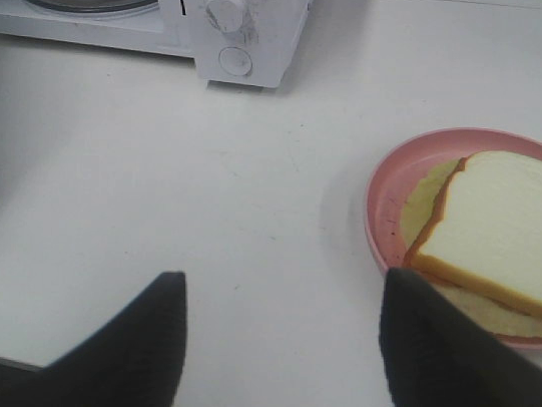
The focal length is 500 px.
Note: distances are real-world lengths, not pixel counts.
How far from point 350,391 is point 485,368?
293 mm

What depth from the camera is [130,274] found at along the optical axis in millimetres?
415

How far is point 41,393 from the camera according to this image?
7.1 centimetres

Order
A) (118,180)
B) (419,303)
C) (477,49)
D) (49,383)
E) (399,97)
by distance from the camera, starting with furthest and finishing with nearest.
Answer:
(477,49) > (399,97) > (118,180) > (419,303) > (49,383)

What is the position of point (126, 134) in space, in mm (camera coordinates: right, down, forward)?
(-148, -71, 518)

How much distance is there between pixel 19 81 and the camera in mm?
578

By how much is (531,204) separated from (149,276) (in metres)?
0.304

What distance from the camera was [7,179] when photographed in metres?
0.485

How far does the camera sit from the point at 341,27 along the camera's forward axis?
24.90 inches

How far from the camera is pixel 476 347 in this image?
0.083m

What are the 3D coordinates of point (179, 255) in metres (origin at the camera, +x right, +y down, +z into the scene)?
(-0.076, 0.043, 0.425)

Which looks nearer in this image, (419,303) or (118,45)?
(419,303)

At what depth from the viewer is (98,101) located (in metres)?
0.552

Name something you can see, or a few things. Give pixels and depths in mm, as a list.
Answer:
- sandwich (509, 232): 366 mm

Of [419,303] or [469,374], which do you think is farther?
[419,303]

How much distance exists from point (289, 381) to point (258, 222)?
0.458 feet

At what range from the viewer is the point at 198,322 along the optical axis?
387mm

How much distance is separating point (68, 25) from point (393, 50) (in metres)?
0.375
